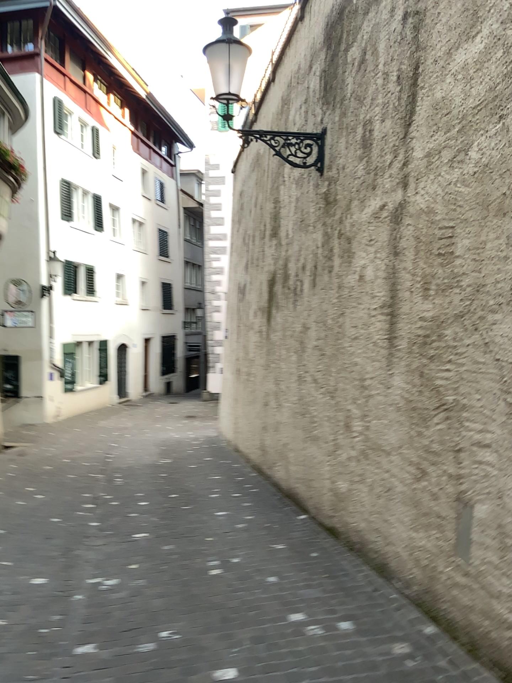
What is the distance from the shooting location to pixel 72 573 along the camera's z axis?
415 centimetres

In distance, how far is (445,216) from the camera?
3010mm

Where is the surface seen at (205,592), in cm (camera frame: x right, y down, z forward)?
(-32, 166, 365)

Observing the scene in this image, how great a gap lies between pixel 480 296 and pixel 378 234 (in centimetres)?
142

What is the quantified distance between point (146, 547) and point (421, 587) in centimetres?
242

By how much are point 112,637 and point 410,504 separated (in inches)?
71.7

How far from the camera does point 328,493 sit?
4.92m

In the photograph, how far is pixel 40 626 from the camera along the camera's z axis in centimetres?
329

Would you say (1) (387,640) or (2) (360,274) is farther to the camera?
(2) (360,274)

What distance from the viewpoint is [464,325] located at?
2781 millimetres

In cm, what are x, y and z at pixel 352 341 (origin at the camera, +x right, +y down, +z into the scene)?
(76, 6, 445)

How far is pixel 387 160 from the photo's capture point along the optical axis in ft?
12.8

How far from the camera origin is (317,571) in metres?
3.96

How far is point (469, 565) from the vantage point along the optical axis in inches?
105

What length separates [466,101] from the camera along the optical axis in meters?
2.83

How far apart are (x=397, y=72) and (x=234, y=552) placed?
3688 millimetres

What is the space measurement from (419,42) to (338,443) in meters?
2.96

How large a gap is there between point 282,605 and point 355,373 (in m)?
1.74

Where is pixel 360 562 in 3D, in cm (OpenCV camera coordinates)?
(77, 167, 414)
